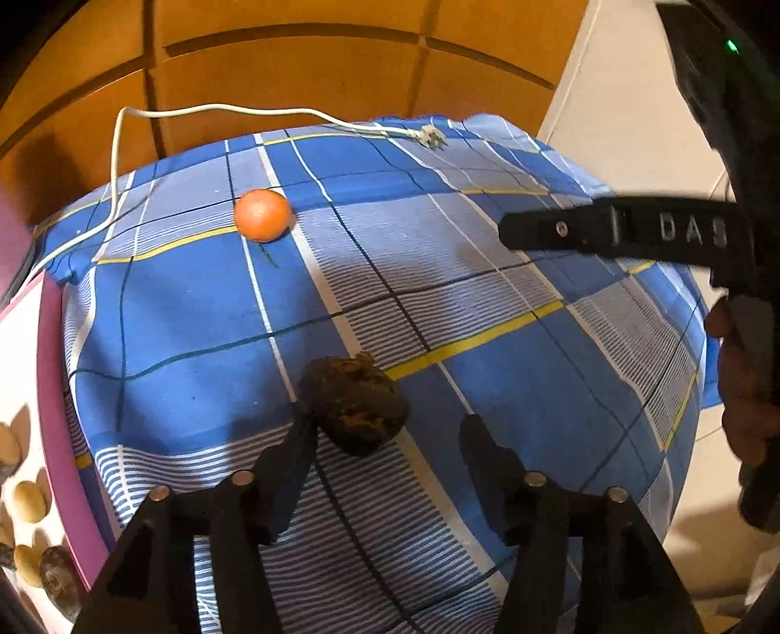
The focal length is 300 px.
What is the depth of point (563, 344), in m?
0.187
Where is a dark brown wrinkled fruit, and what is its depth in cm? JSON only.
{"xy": [356, 404], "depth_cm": 10.5}
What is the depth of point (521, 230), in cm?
11.3
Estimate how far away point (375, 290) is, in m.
0.184
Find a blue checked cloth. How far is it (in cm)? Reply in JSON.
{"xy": [583, 362], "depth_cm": 18.0}
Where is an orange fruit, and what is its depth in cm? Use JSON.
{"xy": [261, 214], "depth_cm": 17.1}
